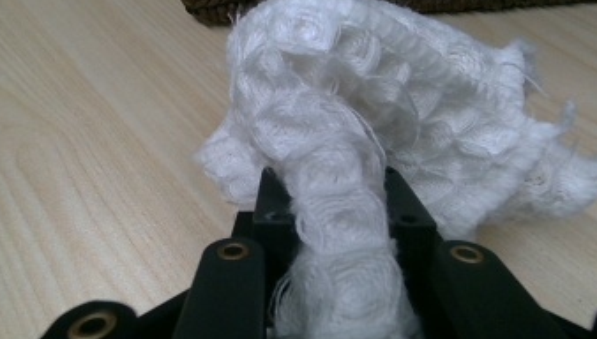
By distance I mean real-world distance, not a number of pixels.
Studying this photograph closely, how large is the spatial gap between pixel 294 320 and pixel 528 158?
6.5 cm

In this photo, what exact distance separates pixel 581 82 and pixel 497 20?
4.2 cm

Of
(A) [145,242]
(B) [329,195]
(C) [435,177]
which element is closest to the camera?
(B) [329,195]

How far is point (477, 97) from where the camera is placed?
93 millimetres

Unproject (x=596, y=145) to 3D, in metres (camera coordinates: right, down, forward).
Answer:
(0.101, -0.008, 0.131)

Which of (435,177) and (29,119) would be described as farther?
(29,119)

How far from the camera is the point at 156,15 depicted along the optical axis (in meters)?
0.177

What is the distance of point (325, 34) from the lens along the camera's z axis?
85 millimetres

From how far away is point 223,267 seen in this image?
65 millimetres

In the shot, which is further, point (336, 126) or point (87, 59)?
point (87, 59)

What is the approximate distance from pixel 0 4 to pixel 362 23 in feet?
0.656

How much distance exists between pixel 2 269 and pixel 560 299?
0.549ft

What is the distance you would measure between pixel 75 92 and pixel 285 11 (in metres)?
0.112

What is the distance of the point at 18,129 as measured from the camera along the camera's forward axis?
0.147 m

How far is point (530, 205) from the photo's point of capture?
0.094m

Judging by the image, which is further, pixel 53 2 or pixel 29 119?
pixel 53 2

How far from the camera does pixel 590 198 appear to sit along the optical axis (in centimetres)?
9.2

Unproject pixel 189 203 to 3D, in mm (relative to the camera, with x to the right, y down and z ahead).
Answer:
(-36, 12, 128)

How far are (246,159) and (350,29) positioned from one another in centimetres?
4.1

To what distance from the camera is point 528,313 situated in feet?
0.180

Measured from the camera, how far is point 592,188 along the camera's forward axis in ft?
0.301

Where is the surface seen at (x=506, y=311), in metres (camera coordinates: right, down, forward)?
(0.029, 0.020, 0.055)

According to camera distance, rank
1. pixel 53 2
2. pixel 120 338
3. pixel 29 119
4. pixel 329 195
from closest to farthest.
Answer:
pixel 120 338
pixel 329 195
pixel 29 119
pixel 53 2
